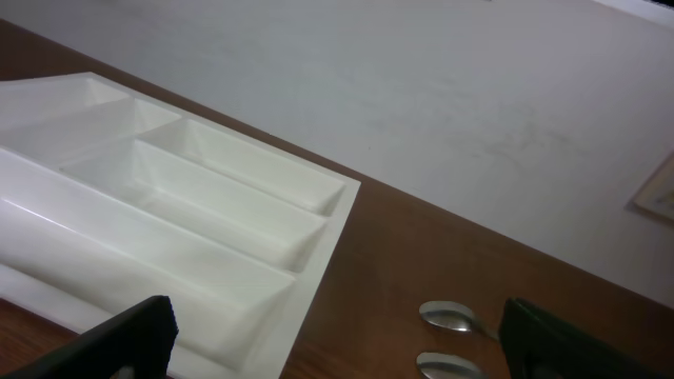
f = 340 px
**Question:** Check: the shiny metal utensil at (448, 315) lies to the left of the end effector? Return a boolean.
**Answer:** false

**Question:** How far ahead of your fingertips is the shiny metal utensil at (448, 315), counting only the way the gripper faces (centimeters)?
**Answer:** 20.9 centimeters

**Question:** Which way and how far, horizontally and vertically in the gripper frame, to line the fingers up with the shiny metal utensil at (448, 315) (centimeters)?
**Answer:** 12.3 centimeters right, then 20.9 centimeters down

